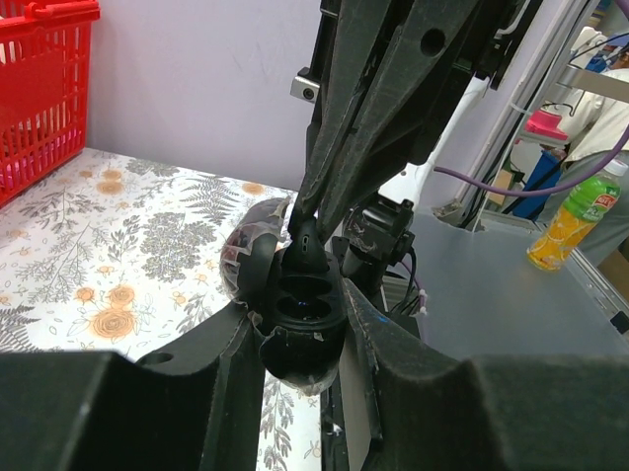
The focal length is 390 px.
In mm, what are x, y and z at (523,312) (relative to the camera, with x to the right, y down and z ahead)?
(336, 124, 622)

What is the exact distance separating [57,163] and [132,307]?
326mm

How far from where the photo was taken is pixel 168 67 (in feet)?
2.143

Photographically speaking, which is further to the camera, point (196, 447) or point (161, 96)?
point (161, 96)

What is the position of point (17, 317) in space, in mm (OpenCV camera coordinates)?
(-312, 86, 394)

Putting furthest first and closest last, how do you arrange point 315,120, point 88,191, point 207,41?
point 207,41 > point 88,191 > point 315,120

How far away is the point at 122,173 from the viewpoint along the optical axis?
2.149ft

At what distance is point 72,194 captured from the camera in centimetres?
57.7

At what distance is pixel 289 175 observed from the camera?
2.551 ft

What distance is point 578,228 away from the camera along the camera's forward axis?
2.229 feet

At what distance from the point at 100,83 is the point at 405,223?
58.0 cm

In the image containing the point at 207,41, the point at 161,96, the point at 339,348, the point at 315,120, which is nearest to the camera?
the point at 339,348

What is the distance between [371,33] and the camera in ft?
0.449

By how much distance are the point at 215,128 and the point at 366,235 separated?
398 millimetres

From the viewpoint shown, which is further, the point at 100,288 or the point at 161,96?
the point at 161,96

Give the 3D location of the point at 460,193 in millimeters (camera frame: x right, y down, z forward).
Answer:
(301, -87, 803)

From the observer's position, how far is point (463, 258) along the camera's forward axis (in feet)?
2.324

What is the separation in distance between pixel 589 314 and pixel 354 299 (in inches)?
28.37

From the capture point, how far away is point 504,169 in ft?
3.128

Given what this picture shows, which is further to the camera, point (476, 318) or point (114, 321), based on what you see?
point (476, 318)

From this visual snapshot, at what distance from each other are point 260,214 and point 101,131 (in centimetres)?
74.1

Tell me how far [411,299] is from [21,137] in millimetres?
587

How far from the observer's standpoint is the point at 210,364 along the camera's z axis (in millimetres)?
67
